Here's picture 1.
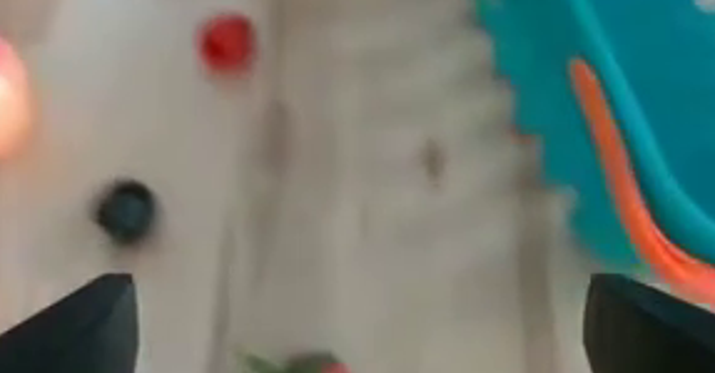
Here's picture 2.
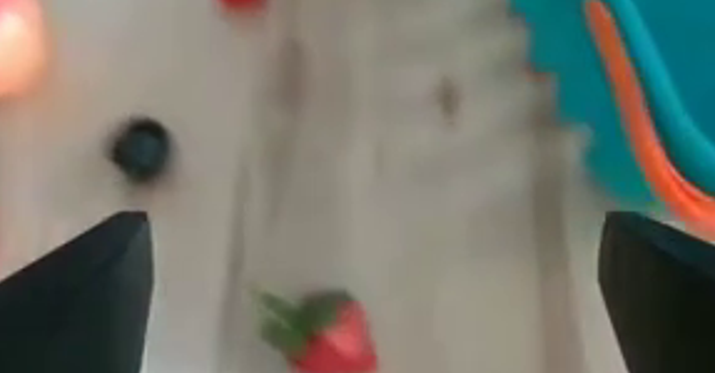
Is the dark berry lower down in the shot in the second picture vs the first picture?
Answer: No.
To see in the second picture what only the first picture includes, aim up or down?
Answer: Up.
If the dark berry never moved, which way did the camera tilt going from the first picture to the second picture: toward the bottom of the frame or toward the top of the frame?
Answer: Toward the bottom of the frame.
